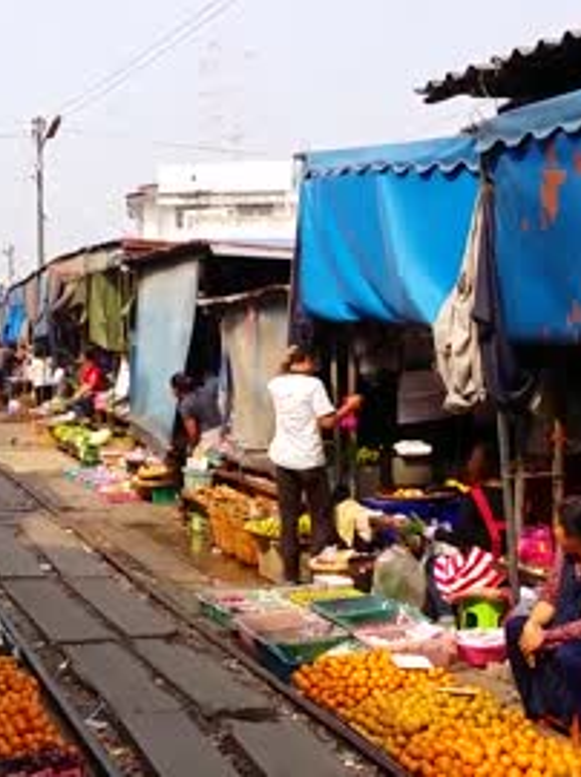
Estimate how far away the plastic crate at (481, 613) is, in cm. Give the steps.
Edge pixels: (457, 613), (505, 613)
Real size: about 33.3 cm
Size in the image = 505 - 457 = 48 px
Focal length: about 1230 px
Distance = focal length * real size / size in the image = 1230 * 33.3 / 48 = 853.3 cm
